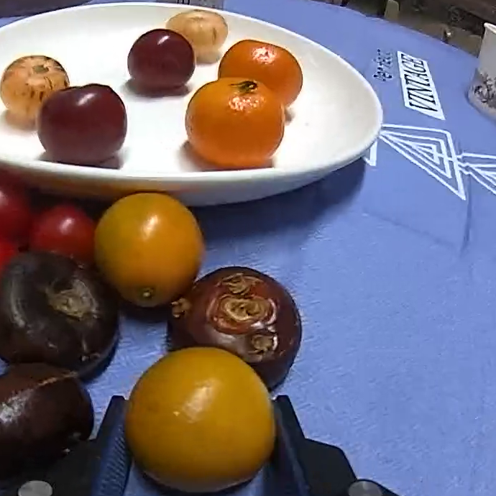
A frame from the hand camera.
Would the white plate at pixel 334,124 have to move rightward in the picture to reach its centre?
=> no
Does moving the white plate at pixel 334,124 to the image centre require decreasing its x-coordinate?
=> yes
